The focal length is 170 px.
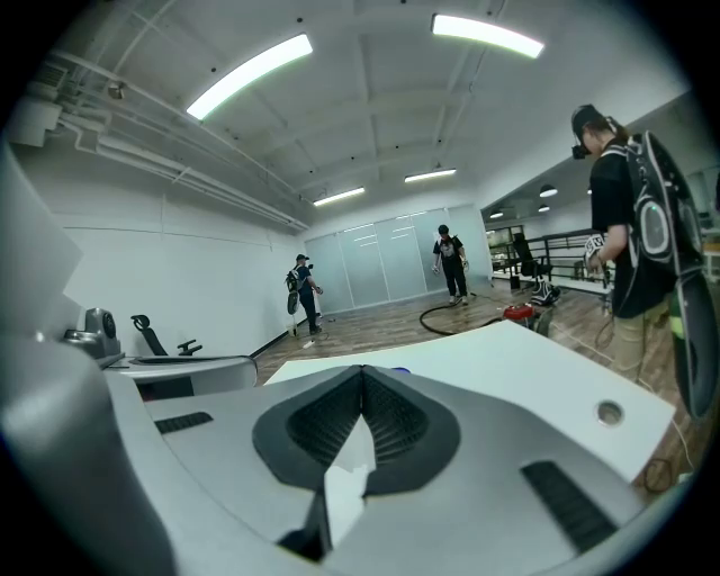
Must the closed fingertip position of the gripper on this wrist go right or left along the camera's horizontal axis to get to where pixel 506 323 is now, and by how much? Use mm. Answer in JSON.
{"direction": "right", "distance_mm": 525}

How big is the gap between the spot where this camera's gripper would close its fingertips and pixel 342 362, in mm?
493

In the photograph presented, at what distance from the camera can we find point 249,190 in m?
2.817

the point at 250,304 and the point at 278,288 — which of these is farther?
the point at 278,288

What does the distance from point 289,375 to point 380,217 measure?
15.148 feet

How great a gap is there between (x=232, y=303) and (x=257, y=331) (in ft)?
2.264

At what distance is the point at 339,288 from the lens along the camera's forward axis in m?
4.876

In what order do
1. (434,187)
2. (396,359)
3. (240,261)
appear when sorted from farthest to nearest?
(434,187) → (240,261) → (396,359)

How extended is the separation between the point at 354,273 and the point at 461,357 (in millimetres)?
4417

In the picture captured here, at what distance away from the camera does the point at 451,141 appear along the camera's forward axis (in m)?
2.880

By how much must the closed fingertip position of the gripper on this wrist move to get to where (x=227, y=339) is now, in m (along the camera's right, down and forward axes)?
(-2.068, 0.780, 2.042)

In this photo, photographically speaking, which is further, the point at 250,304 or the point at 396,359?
the point at 250,304

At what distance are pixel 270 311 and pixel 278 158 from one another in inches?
124.09

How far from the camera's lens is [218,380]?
0.076 metres

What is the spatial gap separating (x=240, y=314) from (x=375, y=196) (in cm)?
435.3

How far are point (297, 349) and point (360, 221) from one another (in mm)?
3644

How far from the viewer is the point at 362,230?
463.2cm

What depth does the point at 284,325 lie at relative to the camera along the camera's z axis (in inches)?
137.13

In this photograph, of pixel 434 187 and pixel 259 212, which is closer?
pixel 259 212

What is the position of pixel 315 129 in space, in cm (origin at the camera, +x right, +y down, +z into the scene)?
(-81.2, -268.9, 227.0)

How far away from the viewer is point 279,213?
326.2 centimetres

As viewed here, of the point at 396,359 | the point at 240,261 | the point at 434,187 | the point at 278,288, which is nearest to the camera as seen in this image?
the point at 396,359

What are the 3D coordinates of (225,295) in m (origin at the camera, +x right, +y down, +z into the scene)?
(-2.202, 0.163, 2.296)

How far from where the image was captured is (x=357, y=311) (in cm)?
452.7

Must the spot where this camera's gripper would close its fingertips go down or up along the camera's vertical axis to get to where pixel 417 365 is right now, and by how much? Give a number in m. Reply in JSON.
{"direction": "down", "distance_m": 0.171}

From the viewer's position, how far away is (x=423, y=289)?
4.477 meters

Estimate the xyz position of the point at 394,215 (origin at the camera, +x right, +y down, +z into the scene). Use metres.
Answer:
(0.877, -1.928, 4.444)
